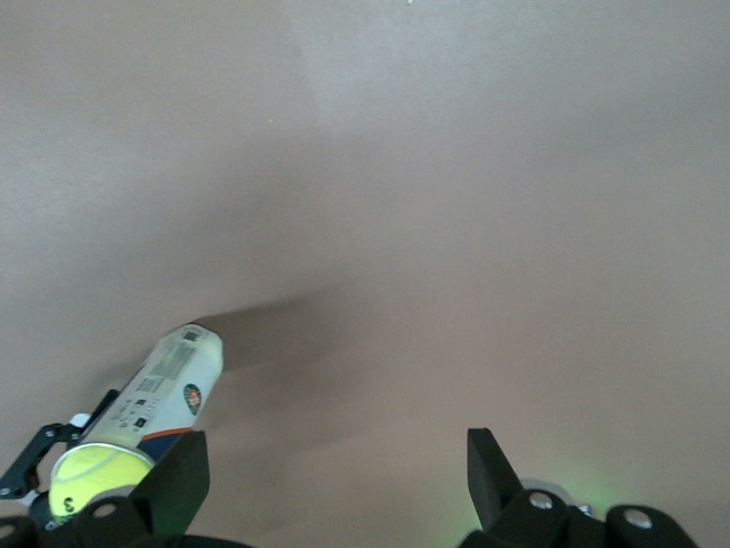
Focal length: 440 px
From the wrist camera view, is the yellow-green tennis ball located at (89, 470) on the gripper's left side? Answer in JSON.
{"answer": true}
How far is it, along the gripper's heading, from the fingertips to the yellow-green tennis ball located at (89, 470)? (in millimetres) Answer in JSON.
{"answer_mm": 137}
